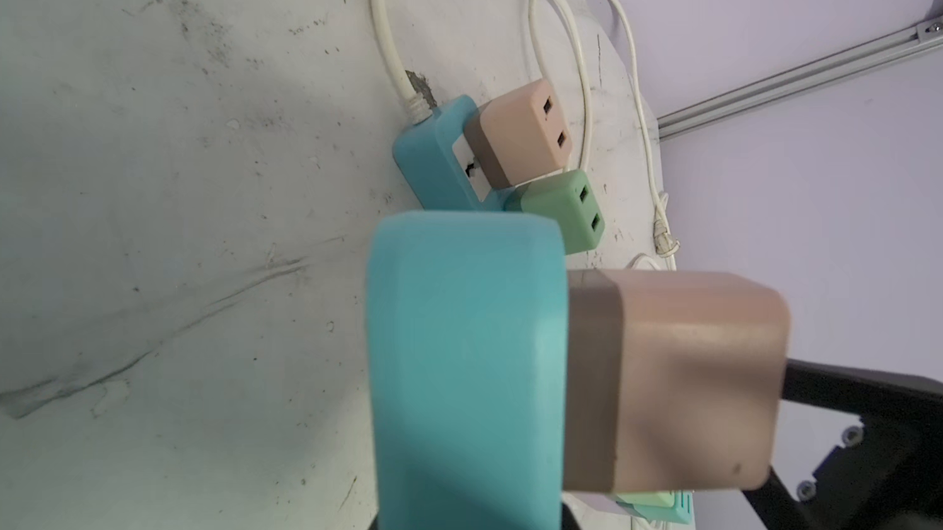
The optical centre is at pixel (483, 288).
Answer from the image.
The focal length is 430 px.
### quick one: x, y, z of the plug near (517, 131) from the camera in centimetres? axes x right, y down, z forward.
(2.1, -7.4, 21.6)

